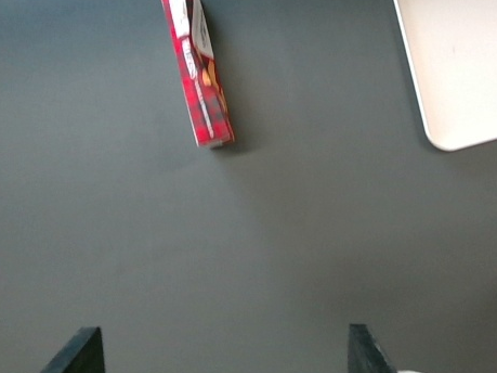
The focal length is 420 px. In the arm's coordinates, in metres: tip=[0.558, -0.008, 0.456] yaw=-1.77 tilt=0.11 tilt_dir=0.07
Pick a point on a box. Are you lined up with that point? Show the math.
Box: pixel (181, 2)
Spot straight below the gripper: (252, 212)
Gap right in the picture: about -0.076 m
Gap up in the picture: about 0.254 m
Picture right, in the arm's axes = (cos(yaw), sin(yaw)) = (cos(-1.77), sin(-1.77)) = (-0.198, -0.980)
Picture up, in the arm's axes = (-sin(yaw), cos(yaw)) = (0.980, -0.198)
Move = gap right * picture right + gap up * picture up = -0.076 * (-0.198, -0.980) + 0.254 * (0.980, -0.198) = (0.264, 0.024) m
Target = tip + move = (0.558, -0.008) + (0.264, 0.024) = (0.822, 0.016) m
Distance to move = sqrt(0.264^2 + 0.024^2) = 0.265 m
Lined up (within 0.02 m)? 0.265 >= 0.02, so no
